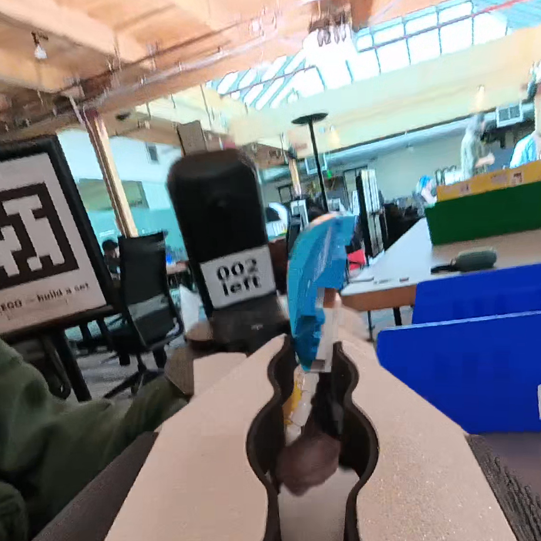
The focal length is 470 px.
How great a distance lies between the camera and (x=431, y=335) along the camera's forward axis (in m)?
0.356

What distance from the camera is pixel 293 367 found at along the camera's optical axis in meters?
0.132

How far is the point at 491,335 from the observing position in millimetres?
338

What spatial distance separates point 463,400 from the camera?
14.17 inches

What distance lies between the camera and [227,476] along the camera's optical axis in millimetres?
79

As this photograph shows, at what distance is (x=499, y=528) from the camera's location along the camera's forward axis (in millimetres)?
64

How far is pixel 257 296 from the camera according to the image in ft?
0.937

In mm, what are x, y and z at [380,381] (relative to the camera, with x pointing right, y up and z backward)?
(26, -27, -106)

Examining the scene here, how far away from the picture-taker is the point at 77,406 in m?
0.401

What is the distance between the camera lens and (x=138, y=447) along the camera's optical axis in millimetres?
89
